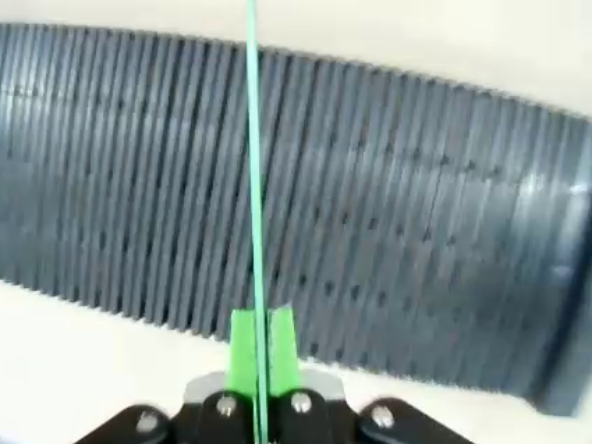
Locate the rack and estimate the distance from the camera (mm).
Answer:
(408, 224), 281 mm

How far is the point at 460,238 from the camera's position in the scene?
280mm

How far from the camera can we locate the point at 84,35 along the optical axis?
0.897ft

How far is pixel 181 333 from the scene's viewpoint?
31.2 cm

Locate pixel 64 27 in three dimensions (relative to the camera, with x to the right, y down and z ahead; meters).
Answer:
(-0.142, -0.120, 0.274)

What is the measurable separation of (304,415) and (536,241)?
0.740 feet

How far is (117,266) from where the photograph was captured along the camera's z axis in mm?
301

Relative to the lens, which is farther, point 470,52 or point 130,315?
point 130,315

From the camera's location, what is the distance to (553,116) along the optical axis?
26.0 cm

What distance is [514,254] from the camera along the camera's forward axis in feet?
0.91

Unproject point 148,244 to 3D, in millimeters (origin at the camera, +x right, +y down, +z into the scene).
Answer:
(-90, 14, 299)

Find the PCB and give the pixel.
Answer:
(252, 141)

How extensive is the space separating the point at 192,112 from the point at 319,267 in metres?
0.12

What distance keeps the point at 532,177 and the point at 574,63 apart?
83mm

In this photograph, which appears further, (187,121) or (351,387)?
(351,387)

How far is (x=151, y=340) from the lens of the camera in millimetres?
319

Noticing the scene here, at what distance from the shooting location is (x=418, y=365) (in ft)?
0.98

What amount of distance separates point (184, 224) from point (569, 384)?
256mm
